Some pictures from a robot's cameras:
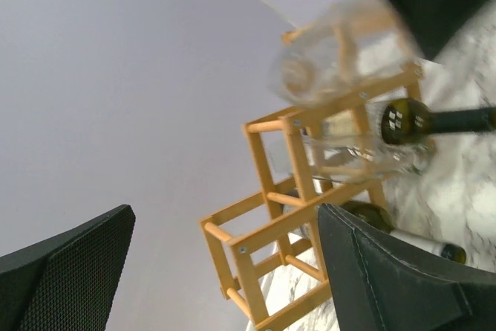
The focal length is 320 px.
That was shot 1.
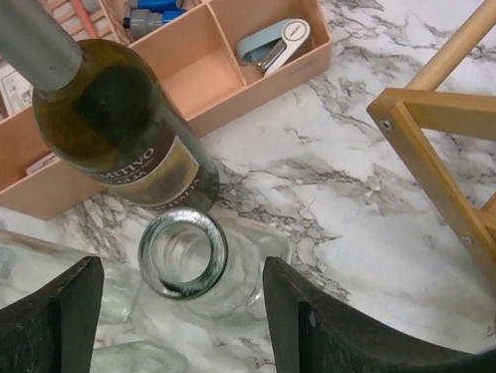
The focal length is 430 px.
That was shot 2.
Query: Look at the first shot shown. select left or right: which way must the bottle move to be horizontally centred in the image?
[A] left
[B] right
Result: A
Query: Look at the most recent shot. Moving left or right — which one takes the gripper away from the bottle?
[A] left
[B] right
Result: B
